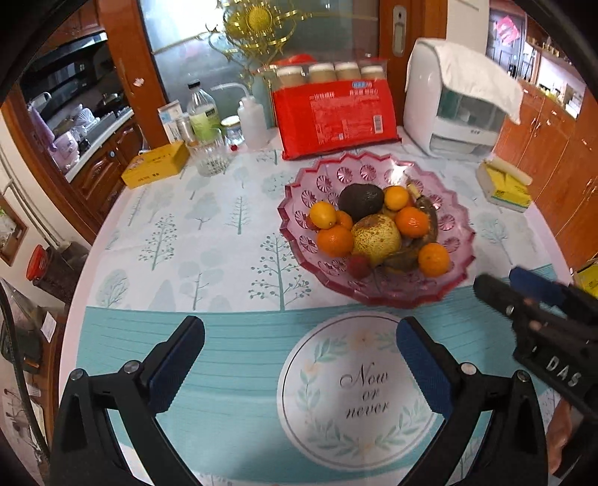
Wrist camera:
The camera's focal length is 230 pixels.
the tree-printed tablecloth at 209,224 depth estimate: 38 centimeters
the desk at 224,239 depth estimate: 36 centimeters
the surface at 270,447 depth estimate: 19 centimeters
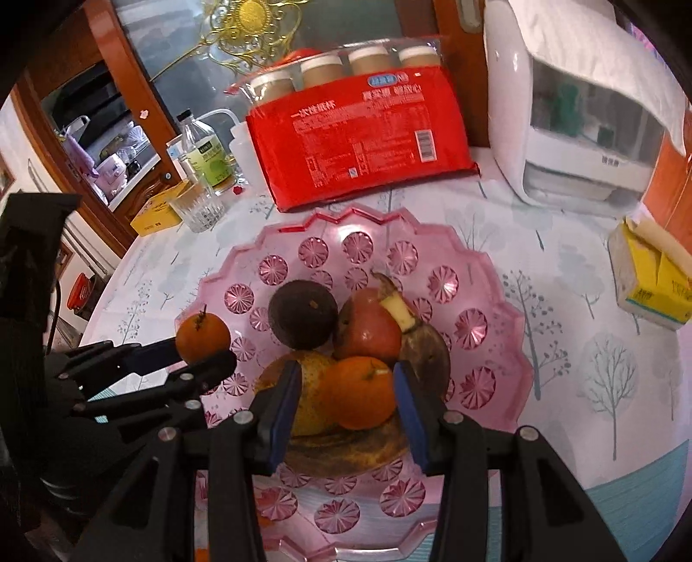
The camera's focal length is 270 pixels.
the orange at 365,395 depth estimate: 13 centimeters
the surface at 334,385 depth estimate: 14 centimeters
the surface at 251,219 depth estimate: 39 centimeters
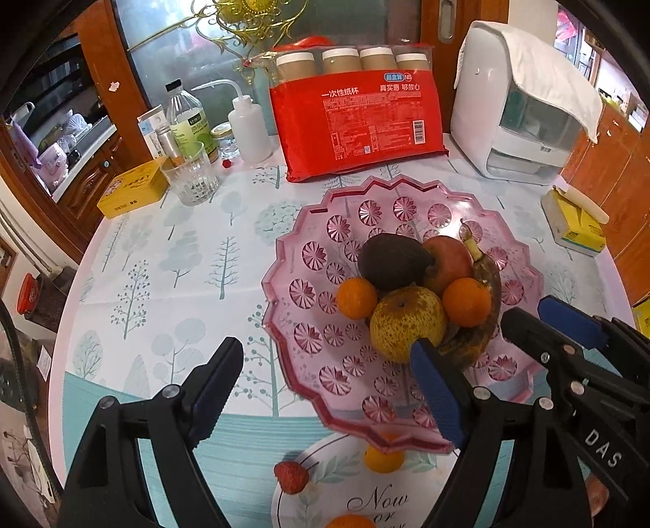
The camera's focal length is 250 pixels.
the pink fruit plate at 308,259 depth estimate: 24 centimeters
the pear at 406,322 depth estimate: 19 centimeters
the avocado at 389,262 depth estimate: 21 centimeters
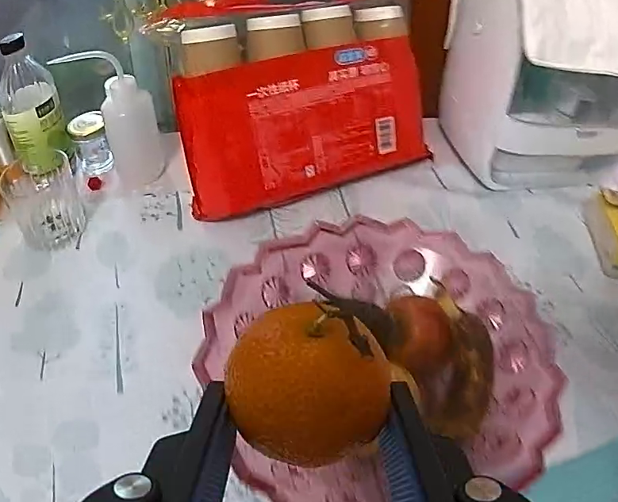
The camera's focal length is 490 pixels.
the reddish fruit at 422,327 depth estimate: 37 centimeters
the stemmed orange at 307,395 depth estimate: 10 centimeters
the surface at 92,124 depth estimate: 54 centimeters
